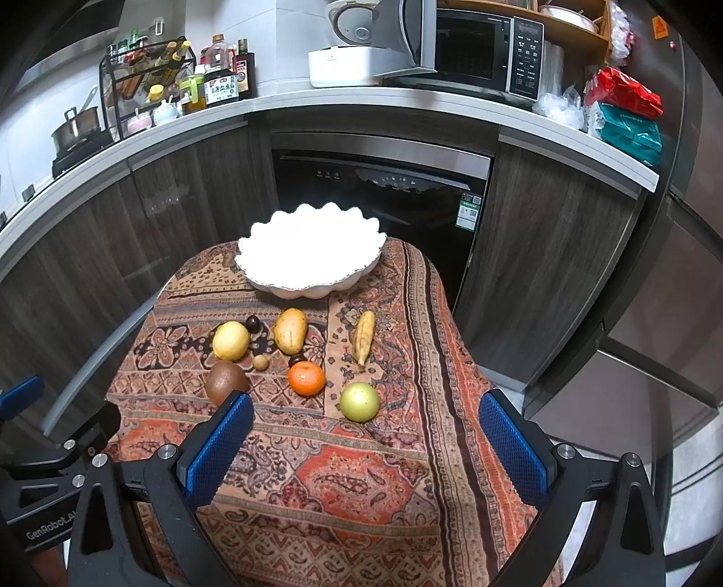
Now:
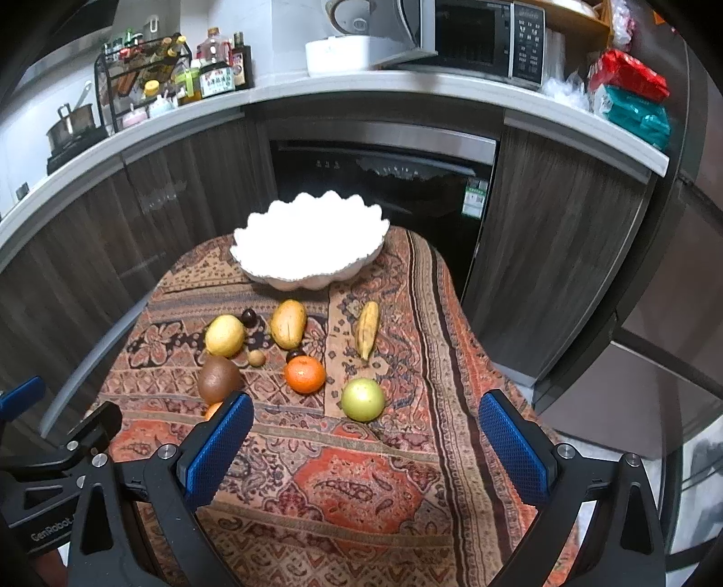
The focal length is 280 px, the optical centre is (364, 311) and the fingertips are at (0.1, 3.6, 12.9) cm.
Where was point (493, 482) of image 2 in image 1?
[477, 478]
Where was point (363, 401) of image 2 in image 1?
[360, 403]
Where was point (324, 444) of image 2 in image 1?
[324, 442]
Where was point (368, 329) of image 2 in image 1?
[365, 337]
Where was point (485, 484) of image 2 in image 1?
[469, 480]
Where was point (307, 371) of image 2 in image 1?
[309, 375]
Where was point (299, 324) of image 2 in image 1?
[301, 331]
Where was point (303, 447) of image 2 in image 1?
[304, 445]
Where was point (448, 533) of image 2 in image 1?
[436, 524]
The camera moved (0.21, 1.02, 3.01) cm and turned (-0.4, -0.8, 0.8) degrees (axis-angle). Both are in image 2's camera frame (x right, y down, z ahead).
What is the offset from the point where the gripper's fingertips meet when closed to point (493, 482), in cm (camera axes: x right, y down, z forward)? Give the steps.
Same point in image 1: (477, 478)
Lens distortion: too large to triangulate
Depth by eye ≈ 22.1 cm
Right of the camera ≈ 13.0 cm
Down from the camera ≈ 17.2 cm
Offset = (right, down, depth) − fingertips = (13.0, 17.2, 22.1) − (0.1, 3.6, 12.9) = (12.9, 13.6, 9.2) cm
Would the fingertips close on that exact spot? no
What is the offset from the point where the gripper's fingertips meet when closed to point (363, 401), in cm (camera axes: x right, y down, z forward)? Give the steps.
Same point in image 1: (360, 403)
Lens distortion: small
With the camera's turn undone = (360, 403) rotated by (0.4, 0.8, -0.8) degrees = (365, 401)
Parallax in x = 365 − 363 = 2 px, too small to triangulate
Depth by eye ≈ 28.3 cm
Right of the camera ≈ -0.1 cm
Down from the camera ≈ 9.5 cm
Offset = (right, down, depth) − fingertips = (-0.1, 9.5, 28.3) − (0.1, 3.6, 12.9) = (-0.2, 5.9, 15.4) cm
Would the fingertips close on that exact spot? no
